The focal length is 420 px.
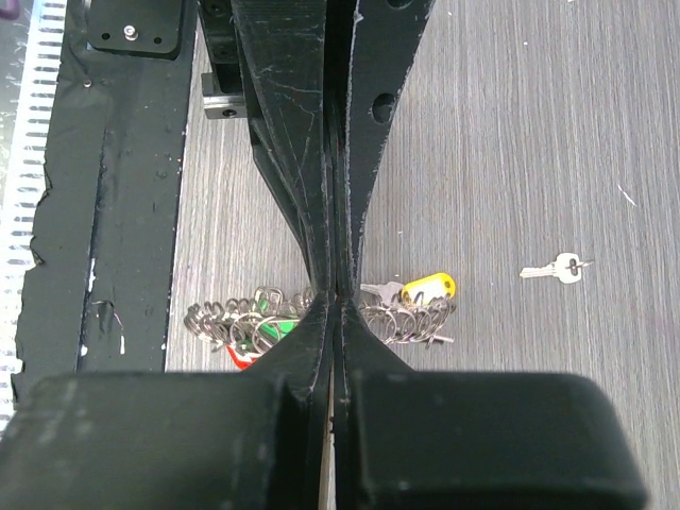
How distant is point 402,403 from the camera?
0.108ft

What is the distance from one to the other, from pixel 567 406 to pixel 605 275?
1.203ft

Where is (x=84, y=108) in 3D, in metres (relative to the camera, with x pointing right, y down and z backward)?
(-0.200, -0.113, -0.320)

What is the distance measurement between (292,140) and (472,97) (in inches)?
10.99

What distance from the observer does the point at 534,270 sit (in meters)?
0.34

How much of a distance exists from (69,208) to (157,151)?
3.04 inches

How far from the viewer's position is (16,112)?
31.6 centimetres

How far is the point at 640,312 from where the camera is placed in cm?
33.9

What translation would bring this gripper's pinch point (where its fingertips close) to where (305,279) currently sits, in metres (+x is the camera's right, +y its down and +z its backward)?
(-0.025, 0.002, -0.170)

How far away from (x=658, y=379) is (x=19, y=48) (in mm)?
572

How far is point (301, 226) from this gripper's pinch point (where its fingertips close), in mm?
38

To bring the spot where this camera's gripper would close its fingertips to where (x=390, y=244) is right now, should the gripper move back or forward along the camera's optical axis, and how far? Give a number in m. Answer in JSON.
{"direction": "forward", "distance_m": 0.179}

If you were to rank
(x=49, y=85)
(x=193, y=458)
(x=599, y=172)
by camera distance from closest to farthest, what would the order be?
(x=193, y=458)
(x=49, y=85)
(x=599, y=172)

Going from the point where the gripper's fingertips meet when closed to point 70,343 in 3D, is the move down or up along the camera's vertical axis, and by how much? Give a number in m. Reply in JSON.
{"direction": "down", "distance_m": 0.046}

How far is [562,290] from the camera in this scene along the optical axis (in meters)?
0.34

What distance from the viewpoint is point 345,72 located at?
4.53 inches

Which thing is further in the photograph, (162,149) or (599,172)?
(599,172)

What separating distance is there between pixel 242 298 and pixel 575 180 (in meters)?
0.29

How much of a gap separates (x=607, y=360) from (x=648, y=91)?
240 millimetres

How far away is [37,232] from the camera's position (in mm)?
305

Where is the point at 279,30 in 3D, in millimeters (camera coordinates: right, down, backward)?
(-15, -54, -100)

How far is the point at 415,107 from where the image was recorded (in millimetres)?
346

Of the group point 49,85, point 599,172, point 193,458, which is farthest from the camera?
point 599,172

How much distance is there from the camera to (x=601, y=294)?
1.109 feet

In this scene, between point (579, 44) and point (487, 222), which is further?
point (579, 44)

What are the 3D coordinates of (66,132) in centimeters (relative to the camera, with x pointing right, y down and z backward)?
(-21.1, -9.4, -31.6)

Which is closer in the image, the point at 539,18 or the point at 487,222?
the point at 487,222
